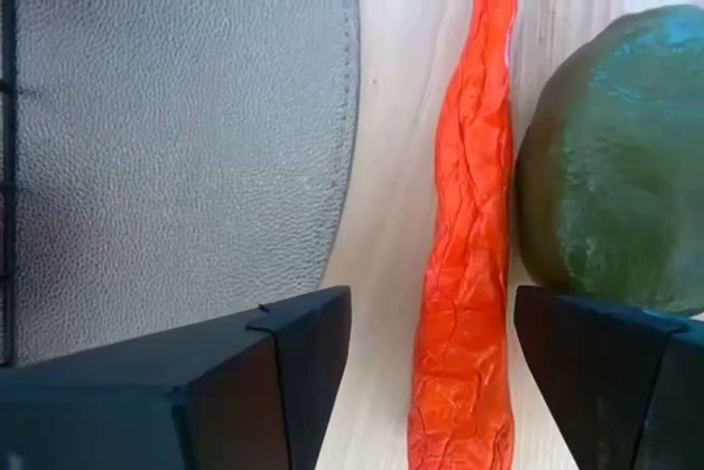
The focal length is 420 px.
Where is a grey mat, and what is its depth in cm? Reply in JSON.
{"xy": [170, 171], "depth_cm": 12.7}
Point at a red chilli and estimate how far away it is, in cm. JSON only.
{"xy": [475, 222], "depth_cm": 11.1}
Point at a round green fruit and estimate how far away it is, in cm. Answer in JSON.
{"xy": [644, 157], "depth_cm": 9.2}
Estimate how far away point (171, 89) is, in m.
0.13
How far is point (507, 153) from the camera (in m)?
0.11
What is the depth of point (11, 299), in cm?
12.7
